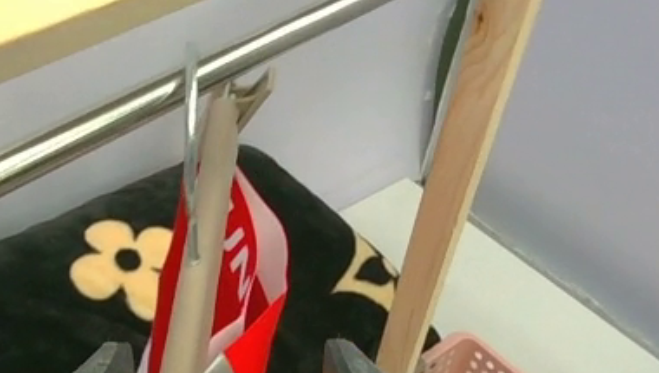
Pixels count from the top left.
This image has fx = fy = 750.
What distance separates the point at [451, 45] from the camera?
approximately 996 mm
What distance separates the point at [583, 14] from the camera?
approximately 886 mm
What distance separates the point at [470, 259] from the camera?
approximately 974 mm
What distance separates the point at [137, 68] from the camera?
approximately 706 mm
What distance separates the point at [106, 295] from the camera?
approximately 578 mm
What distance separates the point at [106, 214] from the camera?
approximately 656 mm
